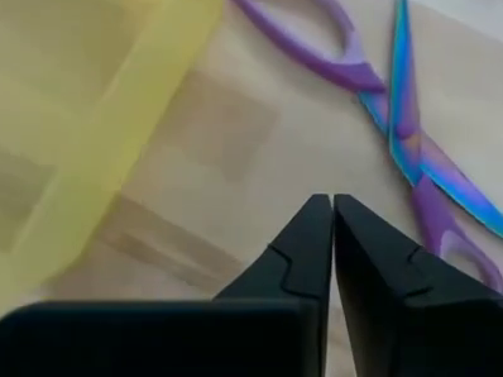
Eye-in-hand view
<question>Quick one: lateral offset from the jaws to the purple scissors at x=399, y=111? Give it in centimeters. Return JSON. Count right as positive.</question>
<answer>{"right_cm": 4.0}</answer>
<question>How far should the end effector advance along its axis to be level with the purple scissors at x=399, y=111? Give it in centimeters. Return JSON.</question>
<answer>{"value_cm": 11.0}</answer>
